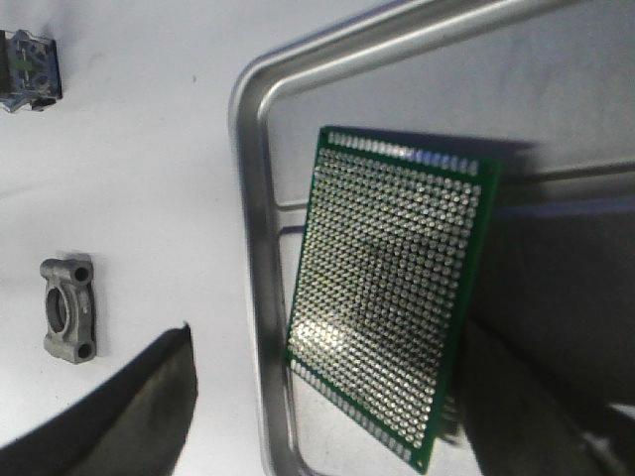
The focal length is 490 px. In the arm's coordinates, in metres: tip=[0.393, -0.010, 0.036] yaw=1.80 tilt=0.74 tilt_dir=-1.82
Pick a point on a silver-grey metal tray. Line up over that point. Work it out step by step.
Silver-grey metal tray: pixel (530, 74)
Spot straight below the gripper: (377, 339)
Gap right in the picture ≈ 0.038 m
Gap up in the picture ≈ 0.065 m
Picture right, in the arm's axes = (cos(yaw), sin(yaw)) = (cos(1.80), sin(1.80)) = (-0.227, 0.974)
Picture up, in the arm's axes = (-sin(yaw), cos(yaw)) = (-0.974, -0.227)
Move = gap right × picture right + gap up × picture up = 0.038 × (-0.227, 0.974) + 0.065 × (-0.974, -0.227) = (-0.072, 0.022) m
Target = tip + move = (0.393, -0.010) + (-0.072, 0.022) = (0.321, 0.012) m
Length of the move = √((-0.072)² + 0.022²) = 0.075 m
Lined up already (within 0.02 m)? 0.075 ≥ 0.02, so no
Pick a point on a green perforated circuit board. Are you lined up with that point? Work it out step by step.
Green perforated circuit board: pixel (398, 215)
Spot straight below the gripper: (377, 339)
Gap right in the picture ≈ 0.007 m
Gap up in the picture ≈ 0.033 m
Picture right, in the arm's axes = (cos(yaw), sin(yaw)) = (cos(1.80), sin(1.80)) = (-0.227, 0.974)
Picture up, in the arm's axes = (-sin(yaw), cos(yaw)) = (-0.974, -0.227)
Move = gap right × picture right + gap up × picture up = 0.007 × (-0.227, 0.974) + 0.033 × (-0.974, -0.227) = (-0.034, -0.001) m
Target = tip + move = (0.393, -0.010) + (-0.034, -0.001) = (0.359, -0.011) m
Length of the move = √((-0.034)² + (-0.001)²) = 0.034 m
Lined up (within 0.02 m)? 0.034 ≥ 0.02, so no
